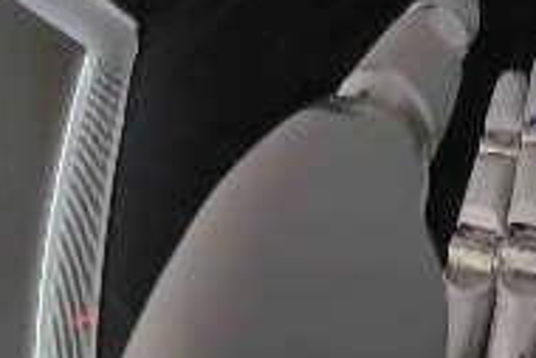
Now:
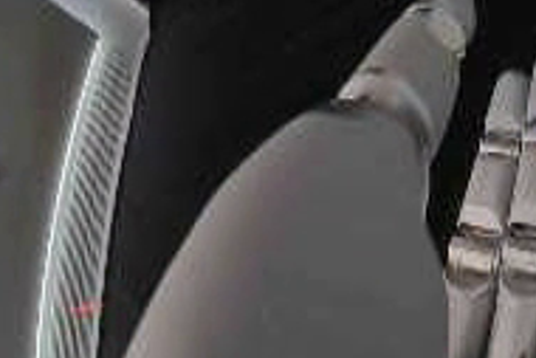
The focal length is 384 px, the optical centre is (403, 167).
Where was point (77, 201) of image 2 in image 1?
[71, 212]
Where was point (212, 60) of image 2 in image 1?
[202, 67]
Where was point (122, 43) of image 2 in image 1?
[111, 55]
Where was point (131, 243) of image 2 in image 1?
[125, 252]
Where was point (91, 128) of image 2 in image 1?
[83, 140]
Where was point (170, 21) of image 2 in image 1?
[158, 31]
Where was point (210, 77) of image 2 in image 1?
[200, 84]
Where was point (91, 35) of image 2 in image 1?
[80, 48]
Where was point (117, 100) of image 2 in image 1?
[108, 109]
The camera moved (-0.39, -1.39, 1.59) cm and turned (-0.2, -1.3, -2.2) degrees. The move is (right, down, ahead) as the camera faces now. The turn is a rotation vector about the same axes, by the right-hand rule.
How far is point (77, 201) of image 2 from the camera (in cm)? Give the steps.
Same point in image 1: (71, 212)
Lens distortion: too large to triangulate
Depth by eye ≈ 115.2 cm
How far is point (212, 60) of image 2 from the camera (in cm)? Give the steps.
Same point in image 1: (202, 67)
Lens distortion: too large to triangulate
Depth by eye ≈ 113.3 cm
